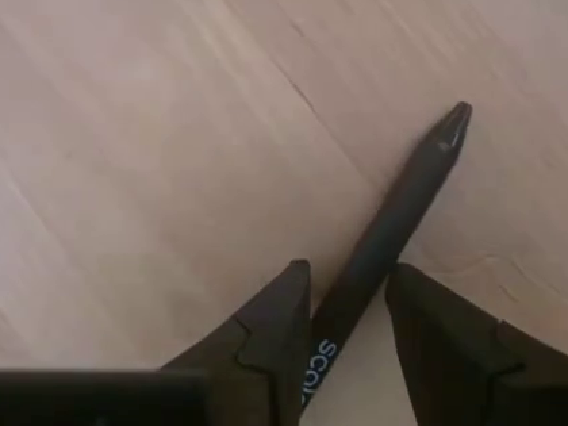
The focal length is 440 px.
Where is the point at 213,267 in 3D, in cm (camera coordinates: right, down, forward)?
(-1.6, 1.2, 10.1)

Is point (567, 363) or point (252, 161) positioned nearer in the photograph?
point (567, 363)

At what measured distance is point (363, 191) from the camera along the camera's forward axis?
0.098m

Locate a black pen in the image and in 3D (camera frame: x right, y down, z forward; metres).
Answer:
[394, 229], at (0.024, 0.003, 0.093)

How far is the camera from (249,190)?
99 mm

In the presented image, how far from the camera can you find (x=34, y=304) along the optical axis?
104 millimetres

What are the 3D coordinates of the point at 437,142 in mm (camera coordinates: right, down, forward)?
(33, -15, 93)

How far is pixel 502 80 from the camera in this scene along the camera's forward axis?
0.312 ft

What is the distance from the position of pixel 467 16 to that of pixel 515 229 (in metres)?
0.049

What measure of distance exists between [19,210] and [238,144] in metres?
0.052

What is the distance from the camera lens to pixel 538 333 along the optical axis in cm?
9.7

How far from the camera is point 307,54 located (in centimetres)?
9.7

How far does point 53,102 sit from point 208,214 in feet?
0.141

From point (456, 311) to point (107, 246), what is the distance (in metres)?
0.076

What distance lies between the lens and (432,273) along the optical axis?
0.098 metres

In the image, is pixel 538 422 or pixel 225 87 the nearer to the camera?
pixel 538 422

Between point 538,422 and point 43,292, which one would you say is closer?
point 538,422

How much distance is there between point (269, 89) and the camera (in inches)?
3.86
